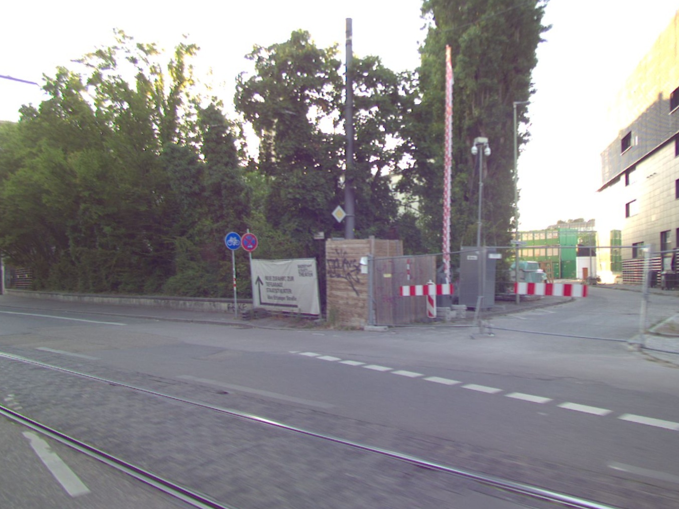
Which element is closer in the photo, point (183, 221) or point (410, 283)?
point (410, 283)

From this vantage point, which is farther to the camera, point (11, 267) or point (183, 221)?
point (11, 267)

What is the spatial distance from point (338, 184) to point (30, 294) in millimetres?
33201

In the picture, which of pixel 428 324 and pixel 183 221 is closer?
pixel 428 324

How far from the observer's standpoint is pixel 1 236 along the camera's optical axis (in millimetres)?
36351

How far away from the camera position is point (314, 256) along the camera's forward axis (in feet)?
62.3

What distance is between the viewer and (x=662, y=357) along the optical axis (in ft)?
26.7

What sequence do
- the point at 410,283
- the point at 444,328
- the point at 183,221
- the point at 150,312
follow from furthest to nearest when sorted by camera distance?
the point at 183,221
the point at 150,312
the point at 410,283
the point at 444,328

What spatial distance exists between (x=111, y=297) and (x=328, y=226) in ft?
57.9

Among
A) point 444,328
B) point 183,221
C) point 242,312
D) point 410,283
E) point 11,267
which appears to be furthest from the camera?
point 11,267

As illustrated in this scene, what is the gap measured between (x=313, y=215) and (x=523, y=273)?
10630 millimetres

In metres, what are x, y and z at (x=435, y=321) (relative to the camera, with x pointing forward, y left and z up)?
(15.11, -2.95, -2.00)

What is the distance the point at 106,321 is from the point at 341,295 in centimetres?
1072

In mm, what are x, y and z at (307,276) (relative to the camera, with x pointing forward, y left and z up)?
(15758, 956, -667)

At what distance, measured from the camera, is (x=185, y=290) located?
23.6 metres

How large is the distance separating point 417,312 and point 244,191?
10456 millimetres

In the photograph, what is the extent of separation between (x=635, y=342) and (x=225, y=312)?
604 inches

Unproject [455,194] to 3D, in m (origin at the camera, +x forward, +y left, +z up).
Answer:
(17.25, -4.06, 2.04)

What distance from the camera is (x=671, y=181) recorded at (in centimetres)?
3564

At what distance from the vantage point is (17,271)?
165ft

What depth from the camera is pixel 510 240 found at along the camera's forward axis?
24783mm

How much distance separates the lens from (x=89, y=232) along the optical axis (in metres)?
29.8

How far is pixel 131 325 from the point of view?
18.2m
